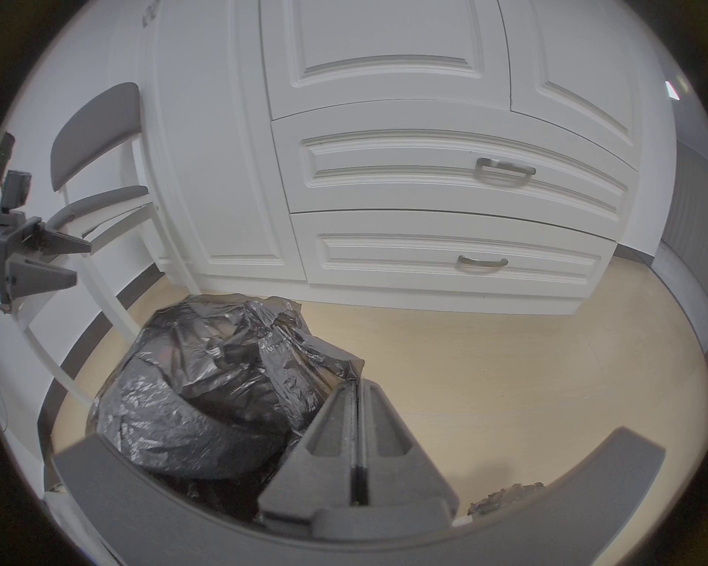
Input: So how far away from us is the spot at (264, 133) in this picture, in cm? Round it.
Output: Approx. 27 cm
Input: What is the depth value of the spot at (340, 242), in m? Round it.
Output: Approx. 0.40 m
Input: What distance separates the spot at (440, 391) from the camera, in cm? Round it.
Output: Approx. 31 cm
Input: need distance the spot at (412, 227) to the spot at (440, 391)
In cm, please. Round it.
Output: Approx. 31 cm
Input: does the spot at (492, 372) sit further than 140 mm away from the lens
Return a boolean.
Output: True
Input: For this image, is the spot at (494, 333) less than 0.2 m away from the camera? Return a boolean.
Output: False
